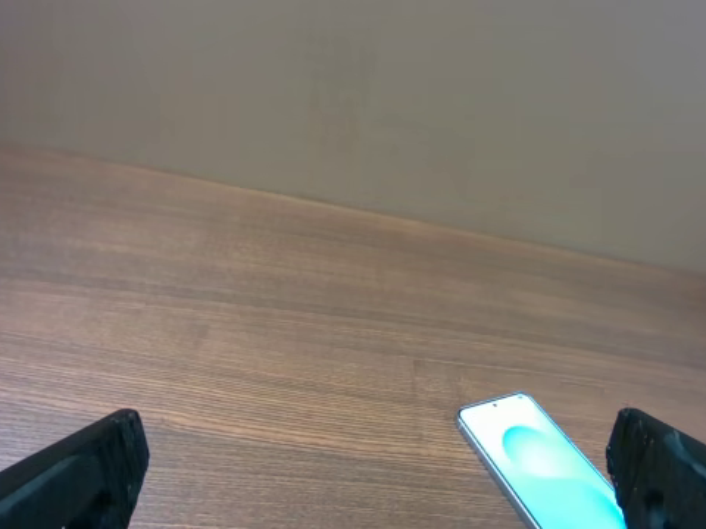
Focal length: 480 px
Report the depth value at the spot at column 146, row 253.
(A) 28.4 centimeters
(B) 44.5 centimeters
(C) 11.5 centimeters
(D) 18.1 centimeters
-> (B)
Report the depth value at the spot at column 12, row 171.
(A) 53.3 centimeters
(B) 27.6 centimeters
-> (A)
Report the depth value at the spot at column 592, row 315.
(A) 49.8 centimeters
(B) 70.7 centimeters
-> (A)
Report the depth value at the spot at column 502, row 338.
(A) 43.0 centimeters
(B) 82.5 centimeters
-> (A)
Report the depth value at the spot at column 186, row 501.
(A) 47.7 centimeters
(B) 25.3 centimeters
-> (B)
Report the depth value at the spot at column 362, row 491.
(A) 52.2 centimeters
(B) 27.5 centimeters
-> (B)
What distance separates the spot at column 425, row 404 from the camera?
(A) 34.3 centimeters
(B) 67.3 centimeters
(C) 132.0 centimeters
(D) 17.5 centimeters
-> (A)
